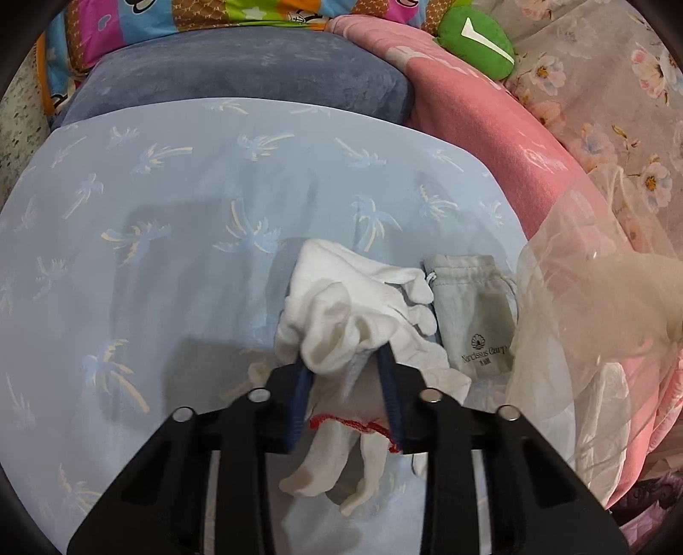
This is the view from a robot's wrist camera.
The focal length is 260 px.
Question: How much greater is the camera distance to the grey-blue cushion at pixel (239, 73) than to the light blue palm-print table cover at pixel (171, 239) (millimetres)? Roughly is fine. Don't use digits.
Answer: one hundred fifty-five millimetres

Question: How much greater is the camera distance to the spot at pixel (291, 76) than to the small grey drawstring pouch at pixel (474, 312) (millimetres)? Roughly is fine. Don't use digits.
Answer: one hundred sixty-six millimetres

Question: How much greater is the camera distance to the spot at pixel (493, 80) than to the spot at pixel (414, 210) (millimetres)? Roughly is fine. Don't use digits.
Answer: four hundred ninety millimetres

